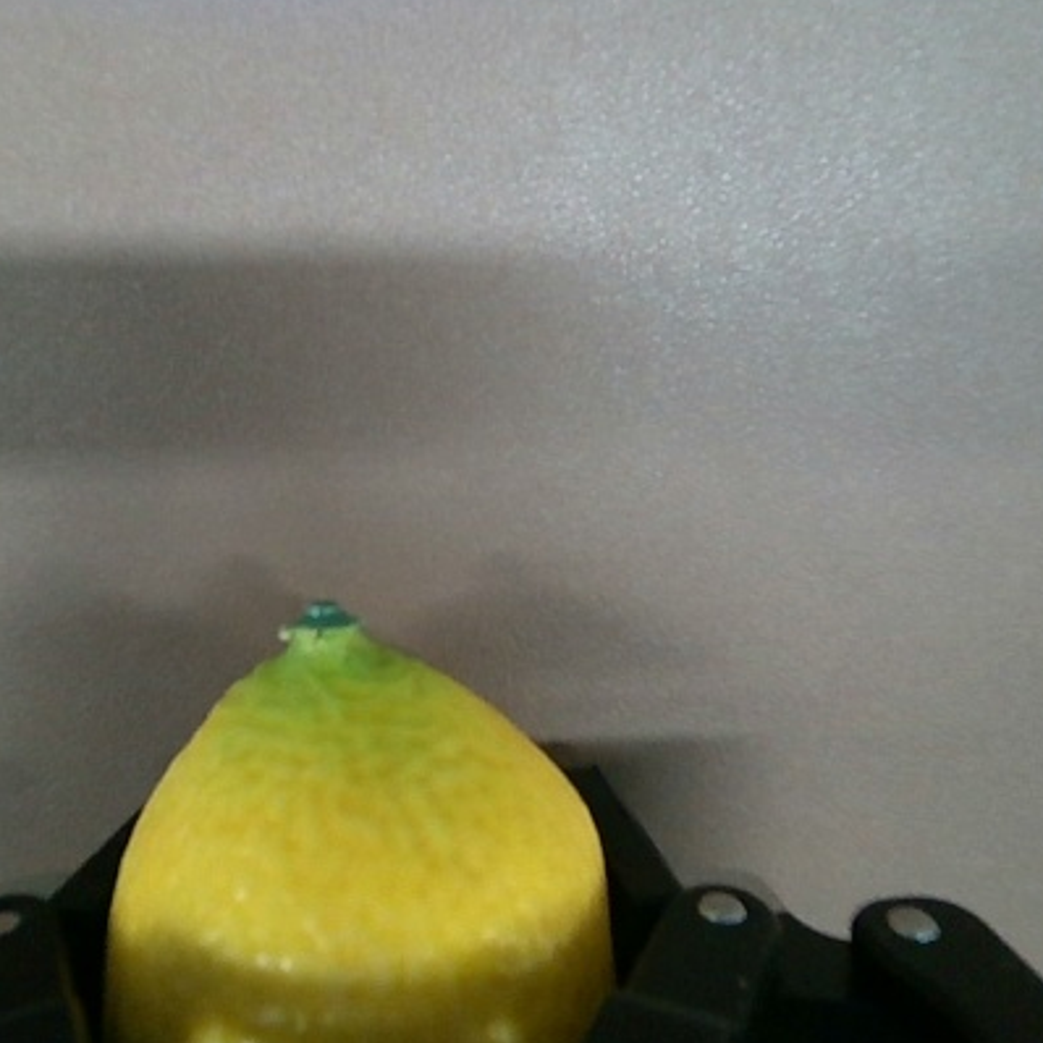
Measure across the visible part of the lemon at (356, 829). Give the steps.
Real size ≈ 5.2 cm
Opposite edges: (134, 829), (593, 829)
Apparent size = 593 - 134 = 459 px
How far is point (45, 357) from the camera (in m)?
0.140
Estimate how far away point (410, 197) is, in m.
0.138
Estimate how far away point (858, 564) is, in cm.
14.8
